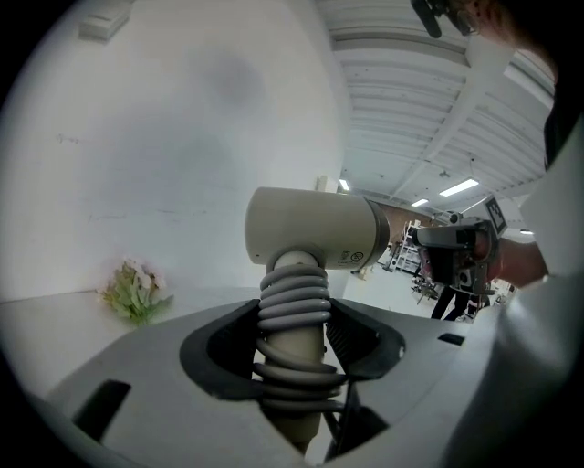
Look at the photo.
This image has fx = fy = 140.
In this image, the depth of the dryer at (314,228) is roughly 0.096 meters.
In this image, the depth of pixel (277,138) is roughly 0.553 meters.
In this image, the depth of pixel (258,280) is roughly 0.752 meters.
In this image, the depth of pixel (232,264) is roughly 0.544 meters.
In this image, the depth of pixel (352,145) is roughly 2.587 meters.
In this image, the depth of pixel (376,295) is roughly 2.580 meters.
